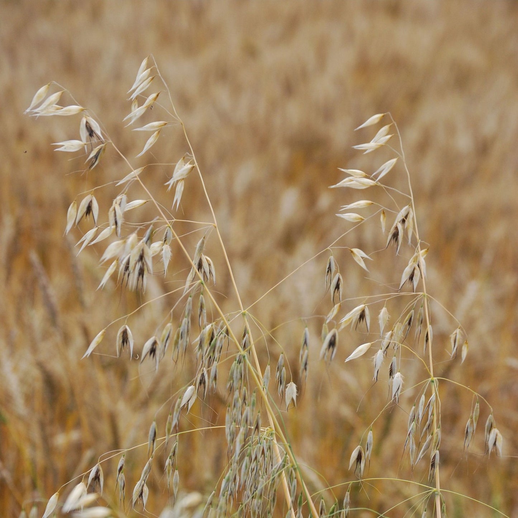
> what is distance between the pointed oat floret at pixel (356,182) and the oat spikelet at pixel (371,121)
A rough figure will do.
approx. 6 centimetres
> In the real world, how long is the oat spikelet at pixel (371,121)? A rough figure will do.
approx. 2 centimetres
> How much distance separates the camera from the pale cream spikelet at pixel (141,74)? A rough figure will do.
approx. 40 centimetres
